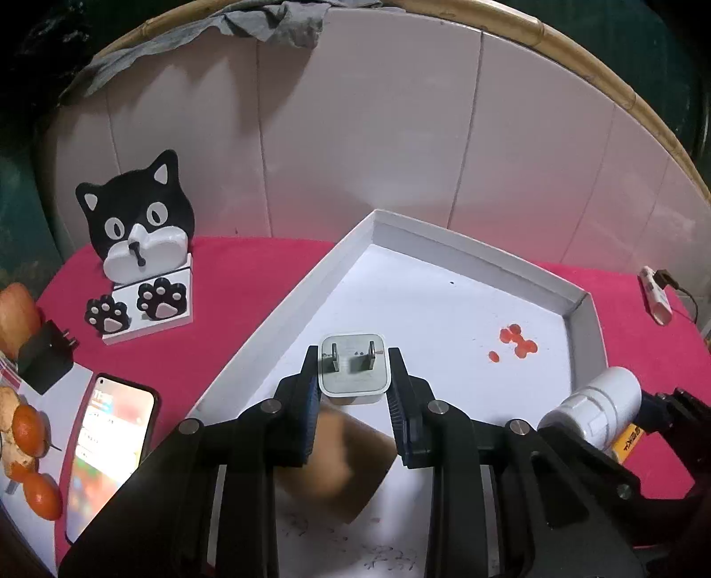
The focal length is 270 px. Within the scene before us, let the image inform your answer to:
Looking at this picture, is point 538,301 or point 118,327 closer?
point 118,327

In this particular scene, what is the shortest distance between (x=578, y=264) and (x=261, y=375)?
42.8cm

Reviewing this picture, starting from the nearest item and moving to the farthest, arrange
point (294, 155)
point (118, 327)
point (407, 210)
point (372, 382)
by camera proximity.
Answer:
point (372, 382)
point (118, 327)
point (294, 155)
point (407, 210)

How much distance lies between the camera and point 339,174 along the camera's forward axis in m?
0.246

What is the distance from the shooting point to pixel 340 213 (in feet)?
0.901

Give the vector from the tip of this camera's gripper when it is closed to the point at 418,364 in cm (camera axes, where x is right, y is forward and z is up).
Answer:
(4.9, 6.2, -1.8)

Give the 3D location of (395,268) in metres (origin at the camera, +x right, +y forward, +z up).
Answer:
(0.043, 0.268, 0.023)

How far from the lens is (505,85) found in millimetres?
170

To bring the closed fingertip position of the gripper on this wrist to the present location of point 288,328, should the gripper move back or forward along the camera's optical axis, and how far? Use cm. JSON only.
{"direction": "forward", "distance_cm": 5.7}

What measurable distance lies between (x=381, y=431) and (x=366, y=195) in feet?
0.691

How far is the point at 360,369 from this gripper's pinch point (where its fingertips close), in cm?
3.2

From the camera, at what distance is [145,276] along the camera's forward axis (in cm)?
21.8

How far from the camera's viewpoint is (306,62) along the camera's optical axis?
0.558ft

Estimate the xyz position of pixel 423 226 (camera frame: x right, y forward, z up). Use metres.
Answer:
(0.070, 0.255, 0.063)

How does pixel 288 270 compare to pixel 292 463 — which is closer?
pixel 292 463

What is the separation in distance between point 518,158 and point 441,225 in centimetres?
11.6

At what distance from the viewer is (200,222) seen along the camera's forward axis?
0.902 feet

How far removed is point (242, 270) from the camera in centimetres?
25.3

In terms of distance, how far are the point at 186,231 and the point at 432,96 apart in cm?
26.7

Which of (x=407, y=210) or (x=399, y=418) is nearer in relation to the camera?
(x=399, y=418)

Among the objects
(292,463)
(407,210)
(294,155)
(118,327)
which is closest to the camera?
(292,463)

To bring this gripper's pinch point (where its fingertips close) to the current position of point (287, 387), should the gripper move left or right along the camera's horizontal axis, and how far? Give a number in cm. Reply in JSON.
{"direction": "left", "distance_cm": 2.2}

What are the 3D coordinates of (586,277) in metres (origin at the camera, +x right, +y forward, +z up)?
(0.338, 0.287, 0.021)

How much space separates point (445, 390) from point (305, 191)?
0.717 feet

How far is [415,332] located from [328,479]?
5.48 inches

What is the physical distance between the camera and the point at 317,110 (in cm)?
20.2

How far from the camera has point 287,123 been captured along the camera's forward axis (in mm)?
209
